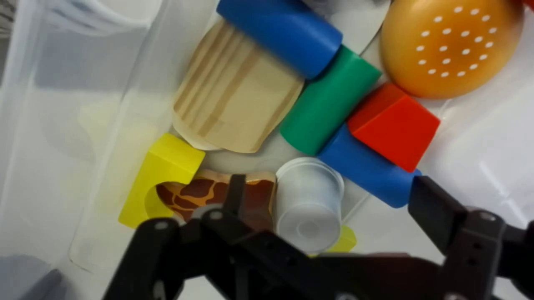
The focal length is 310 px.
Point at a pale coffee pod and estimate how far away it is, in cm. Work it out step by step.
Position in the image: (308, 208)
Edge pixels: (274, 203), (341, 207)
Apparent size = sqrt((341 - 274)^2 + (207 - 203)^2) = 67 px
True size ≈ 3.9 cm
Depth = focal length * true size / apparent size = 310 * 3.9 / 67 = 18.0 cm
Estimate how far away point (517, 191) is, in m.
0.211
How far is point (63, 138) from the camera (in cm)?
21.1
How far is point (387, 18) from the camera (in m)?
0.164
